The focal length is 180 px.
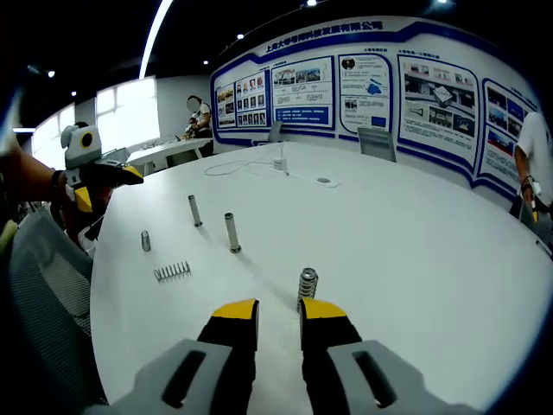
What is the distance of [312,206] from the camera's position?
1.212ft

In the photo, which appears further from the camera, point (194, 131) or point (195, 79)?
point (195, 79)

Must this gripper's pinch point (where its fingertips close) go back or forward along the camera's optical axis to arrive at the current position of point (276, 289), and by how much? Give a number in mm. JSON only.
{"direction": "forward", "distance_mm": 68}

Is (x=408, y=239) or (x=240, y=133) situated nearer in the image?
(x=408, y=239)

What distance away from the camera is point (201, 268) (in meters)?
0.22

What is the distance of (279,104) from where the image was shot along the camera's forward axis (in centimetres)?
256.5

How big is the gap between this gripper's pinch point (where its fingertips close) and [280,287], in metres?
0.07

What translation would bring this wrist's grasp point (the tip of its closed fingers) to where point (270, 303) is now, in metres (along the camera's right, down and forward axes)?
(-0.014, 0.033, 0.052)

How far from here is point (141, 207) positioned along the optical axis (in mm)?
395

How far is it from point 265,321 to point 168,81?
5.25 metres

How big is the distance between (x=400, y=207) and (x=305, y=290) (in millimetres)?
348

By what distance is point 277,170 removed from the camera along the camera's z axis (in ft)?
1.94

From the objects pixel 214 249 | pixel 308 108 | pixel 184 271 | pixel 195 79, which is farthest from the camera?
pixel 195 79

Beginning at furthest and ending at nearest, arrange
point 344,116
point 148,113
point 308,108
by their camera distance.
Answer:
point 148,113 > point 308,108 > point 344,116

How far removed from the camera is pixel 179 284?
192 mm

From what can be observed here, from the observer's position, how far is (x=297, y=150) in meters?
0.94

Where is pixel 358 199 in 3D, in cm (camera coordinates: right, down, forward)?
(18.3, -3.4, 39.6)

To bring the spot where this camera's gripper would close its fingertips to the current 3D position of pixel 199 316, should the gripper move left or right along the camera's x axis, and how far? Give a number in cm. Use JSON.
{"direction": "left", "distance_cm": 8.9}

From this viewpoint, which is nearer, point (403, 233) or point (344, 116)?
point (403, 233)

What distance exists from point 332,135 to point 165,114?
3974 mm

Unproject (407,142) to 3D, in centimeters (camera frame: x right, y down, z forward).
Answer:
(138.6, -77.9, 150.7)

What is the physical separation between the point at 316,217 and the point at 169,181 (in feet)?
1.80

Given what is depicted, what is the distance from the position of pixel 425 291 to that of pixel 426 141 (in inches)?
78.13

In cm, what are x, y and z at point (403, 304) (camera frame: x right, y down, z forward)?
(14.2, 10.4, 15.3)

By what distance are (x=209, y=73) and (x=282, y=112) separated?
10.397 ft

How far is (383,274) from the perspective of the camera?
0.654 ft

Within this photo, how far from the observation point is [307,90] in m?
2.12
